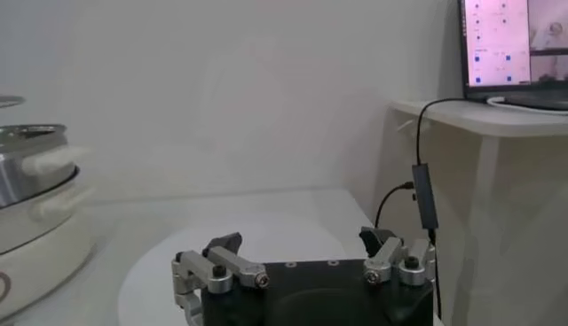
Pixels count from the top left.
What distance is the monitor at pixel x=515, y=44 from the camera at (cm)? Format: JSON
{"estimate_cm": 61.8}
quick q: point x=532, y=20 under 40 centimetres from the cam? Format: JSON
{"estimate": false}
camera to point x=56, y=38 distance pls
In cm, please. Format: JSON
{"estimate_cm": 57.4}
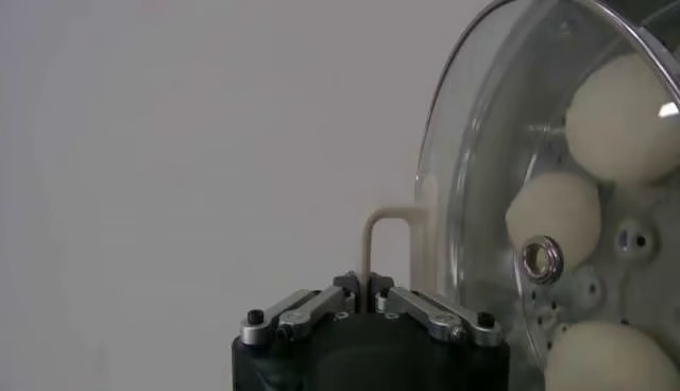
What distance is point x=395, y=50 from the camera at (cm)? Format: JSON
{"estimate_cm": 45.6}
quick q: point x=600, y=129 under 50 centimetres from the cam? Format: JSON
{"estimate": true}
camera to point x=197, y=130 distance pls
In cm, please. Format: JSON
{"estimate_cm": 42.7}
